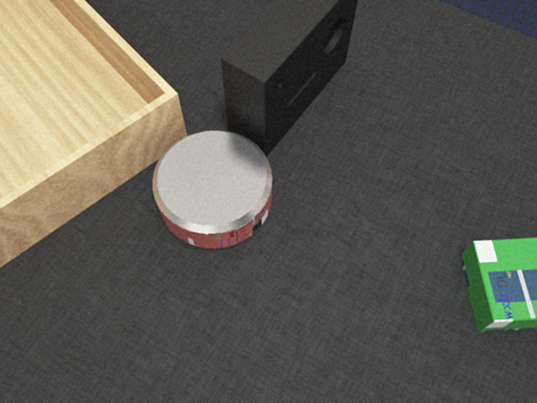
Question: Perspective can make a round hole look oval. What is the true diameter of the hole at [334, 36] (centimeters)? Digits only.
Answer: 3.0

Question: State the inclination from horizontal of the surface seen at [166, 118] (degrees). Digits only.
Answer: 90

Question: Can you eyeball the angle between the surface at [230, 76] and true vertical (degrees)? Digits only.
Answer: 0

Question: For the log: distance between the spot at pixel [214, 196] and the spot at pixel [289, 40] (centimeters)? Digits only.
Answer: 11.7

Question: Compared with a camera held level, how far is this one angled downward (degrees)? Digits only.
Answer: 63

